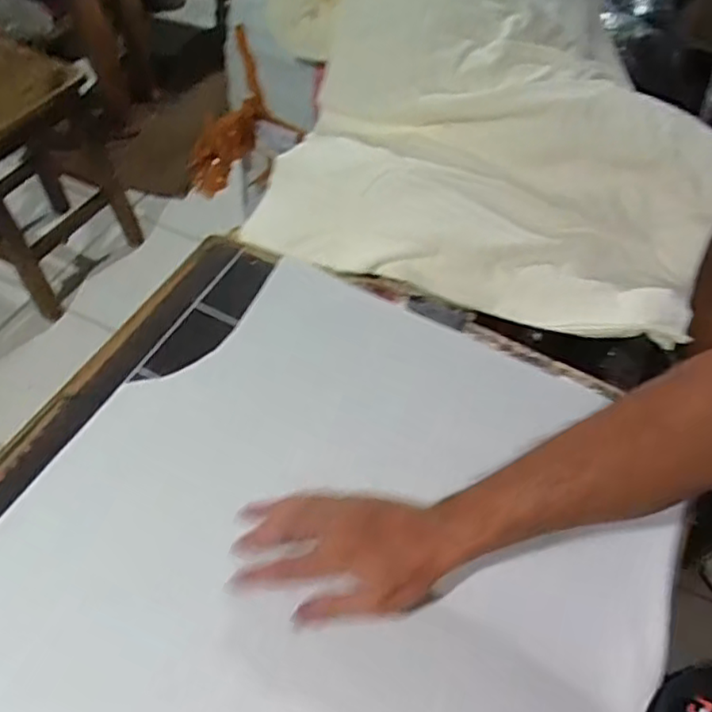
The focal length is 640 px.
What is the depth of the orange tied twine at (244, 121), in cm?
125.7
